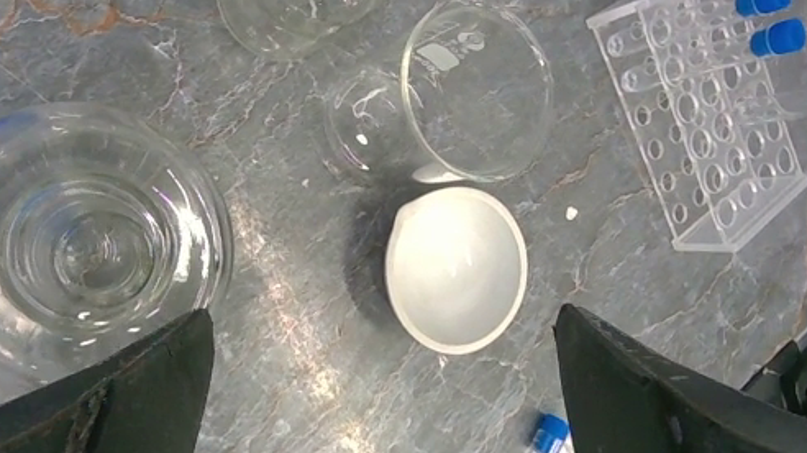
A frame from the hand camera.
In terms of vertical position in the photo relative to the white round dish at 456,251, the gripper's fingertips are further down.
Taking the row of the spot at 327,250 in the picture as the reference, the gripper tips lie below it.
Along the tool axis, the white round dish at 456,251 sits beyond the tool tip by 8.5 cm.
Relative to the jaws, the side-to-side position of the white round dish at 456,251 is 2.9 cm right.
